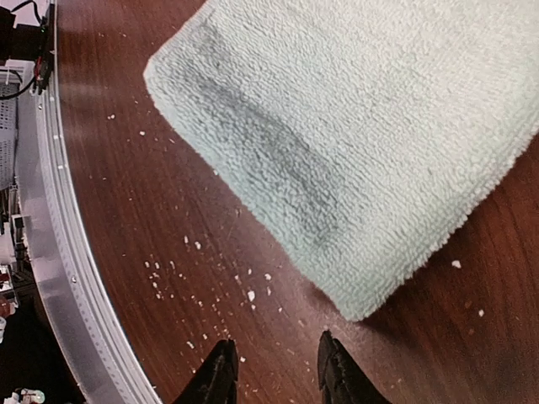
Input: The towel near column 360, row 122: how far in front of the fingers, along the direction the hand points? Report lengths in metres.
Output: About 0.021 m, forward only.
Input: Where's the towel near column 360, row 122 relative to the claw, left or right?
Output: Pretty sure it's right.
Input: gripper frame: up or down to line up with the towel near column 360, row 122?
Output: Move the gripper up.
